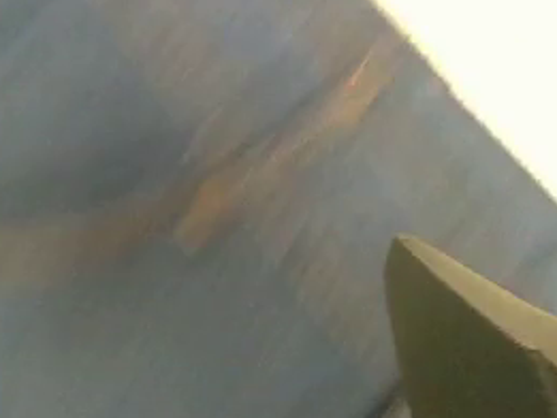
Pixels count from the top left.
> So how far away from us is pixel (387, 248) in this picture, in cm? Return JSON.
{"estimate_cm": 25.3}
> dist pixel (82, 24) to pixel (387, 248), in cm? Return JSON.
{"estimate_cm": 10.9}
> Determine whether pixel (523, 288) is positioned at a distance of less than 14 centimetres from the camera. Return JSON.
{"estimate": false}
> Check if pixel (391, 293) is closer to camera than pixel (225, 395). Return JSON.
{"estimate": true}
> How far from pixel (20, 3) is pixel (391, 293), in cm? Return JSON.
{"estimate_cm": 13.6}
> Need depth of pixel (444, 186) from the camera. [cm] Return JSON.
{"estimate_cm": 24.8}
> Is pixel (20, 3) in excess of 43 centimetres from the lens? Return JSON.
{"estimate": false}
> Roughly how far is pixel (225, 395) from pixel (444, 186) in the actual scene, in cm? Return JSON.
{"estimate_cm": 9.3}
